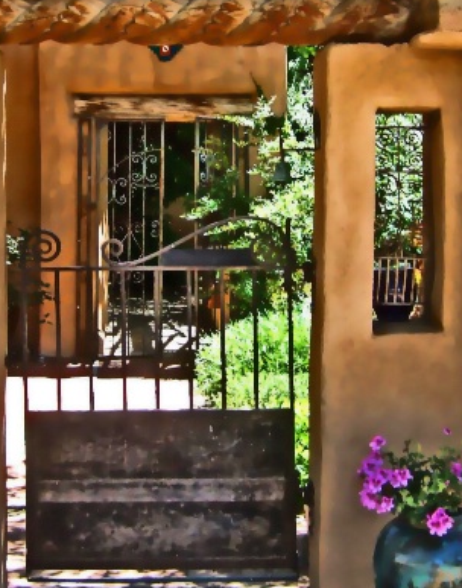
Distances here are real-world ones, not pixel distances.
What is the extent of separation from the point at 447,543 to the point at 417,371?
66 cm

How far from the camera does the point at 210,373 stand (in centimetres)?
808

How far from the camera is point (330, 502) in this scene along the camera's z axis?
14.1ft

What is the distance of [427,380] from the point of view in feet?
13.9

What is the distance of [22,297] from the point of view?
456cm

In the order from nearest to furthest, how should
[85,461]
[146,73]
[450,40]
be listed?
[450,40] → [85,461] → [146,73]

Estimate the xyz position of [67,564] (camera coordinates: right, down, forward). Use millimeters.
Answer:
(-688, 1126, 4684)

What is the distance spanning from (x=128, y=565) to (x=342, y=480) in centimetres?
104

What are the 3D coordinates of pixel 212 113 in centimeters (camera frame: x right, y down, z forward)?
(-17, -162, 966)

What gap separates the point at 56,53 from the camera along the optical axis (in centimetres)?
925

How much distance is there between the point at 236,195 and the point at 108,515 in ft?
15.8

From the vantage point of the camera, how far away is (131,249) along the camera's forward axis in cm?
1024

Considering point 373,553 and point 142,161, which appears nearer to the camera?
point 373,553

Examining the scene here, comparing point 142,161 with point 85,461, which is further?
point 142,161

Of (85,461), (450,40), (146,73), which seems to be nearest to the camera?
(450,40)

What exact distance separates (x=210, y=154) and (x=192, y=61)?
0.85 meters

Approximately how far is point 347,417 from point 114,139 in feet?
19.7

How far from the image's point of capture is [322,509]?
4.29m

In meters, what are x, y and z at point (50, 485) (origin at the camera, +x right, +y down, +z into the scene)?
(-0.76, 0.80, 4.65)

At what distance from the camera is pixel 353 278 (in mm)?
4165

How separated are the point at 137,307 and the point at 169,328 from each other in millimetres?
973

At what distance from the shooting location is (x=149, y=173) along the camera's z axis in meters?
10.0

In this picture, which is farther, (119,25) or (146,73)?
(146,73)
